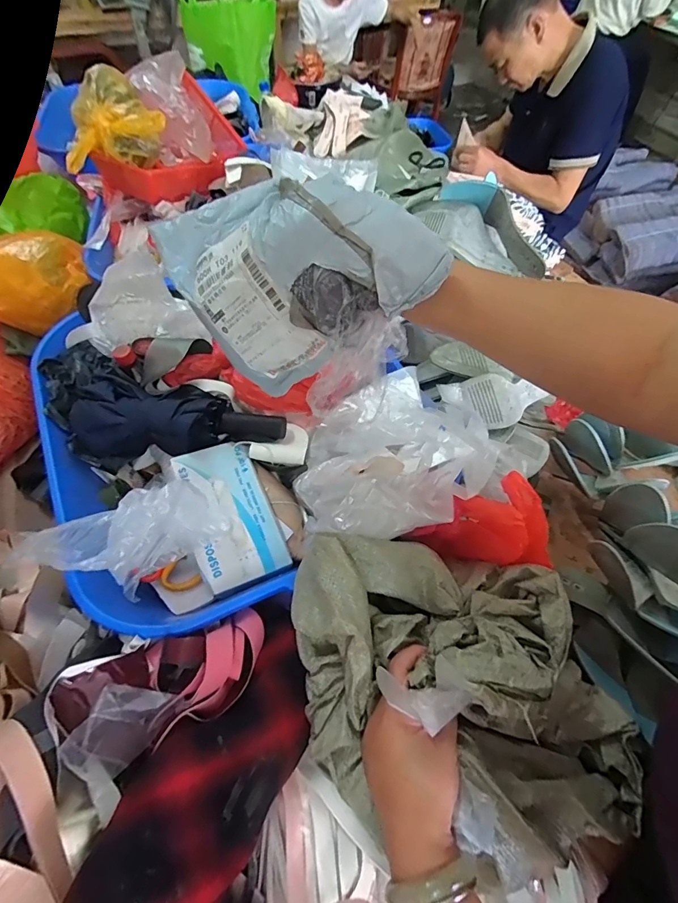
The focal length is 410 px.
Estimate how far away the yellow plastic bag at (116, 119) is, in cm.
84.8
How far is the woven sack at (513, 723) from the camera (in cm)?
38.8
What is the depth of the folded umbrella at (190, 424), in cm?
60.2
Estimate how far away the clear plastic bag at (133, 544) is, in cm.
48.6
